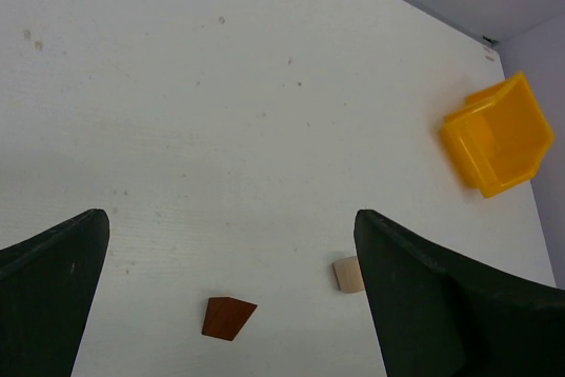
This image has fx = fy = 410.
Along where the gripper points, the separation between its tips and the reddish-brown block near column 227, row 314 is 5.0 centimetres.
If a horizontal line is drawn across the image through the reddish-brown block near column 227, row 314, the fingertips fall above it.
